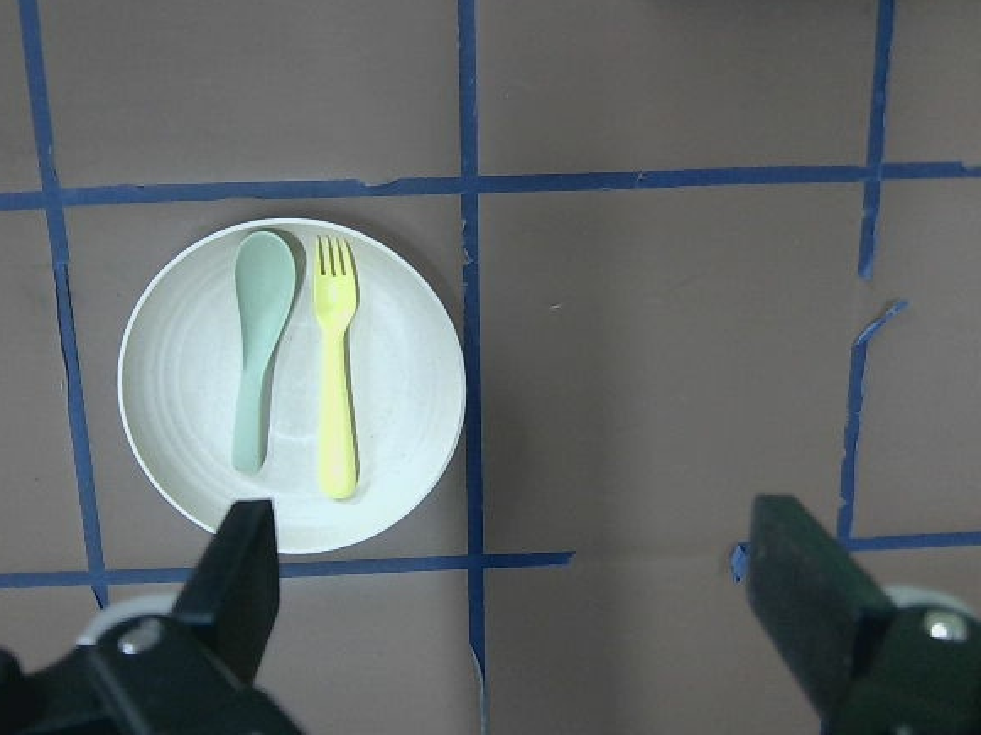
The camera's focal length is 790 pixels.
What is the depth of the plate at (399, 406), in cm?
46.2
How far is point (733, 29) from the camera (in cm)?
44.4
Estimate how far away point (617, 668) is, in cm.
52.3
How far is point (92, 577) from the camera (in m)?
0.498
